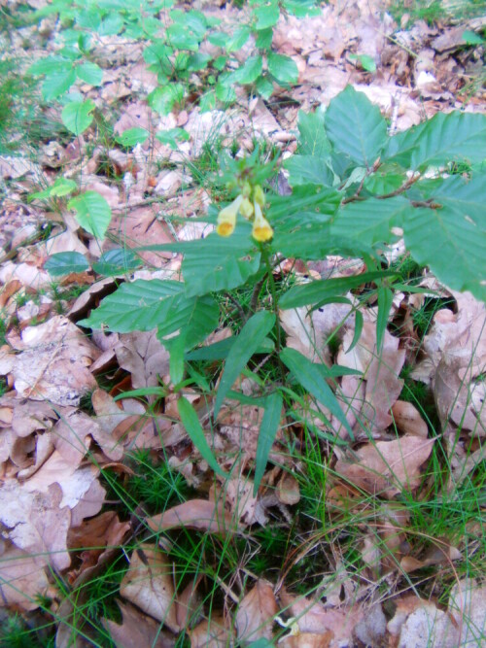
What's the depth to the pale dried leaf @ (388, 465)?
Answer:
Around 28.9cm.
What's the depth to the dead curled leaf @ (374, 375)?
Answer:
Around 33.8cm.
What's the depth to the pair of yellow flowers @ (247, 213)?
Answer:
Around 20.8cm.
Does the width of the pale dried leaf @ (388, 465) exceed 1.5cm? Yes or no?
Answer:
Yes.
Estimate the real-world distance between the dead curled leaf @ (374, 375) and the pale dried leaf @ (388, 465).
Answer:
Around 6.5cm.
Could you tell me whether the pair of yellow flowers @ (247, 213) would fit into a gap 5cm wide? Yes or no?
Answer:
Yes.
